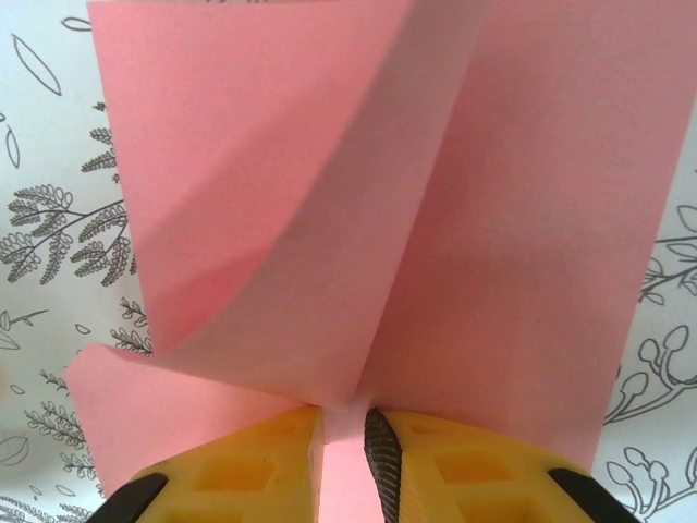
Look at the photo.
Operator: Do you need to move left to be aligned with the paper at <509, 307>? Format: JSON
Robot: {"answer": false}
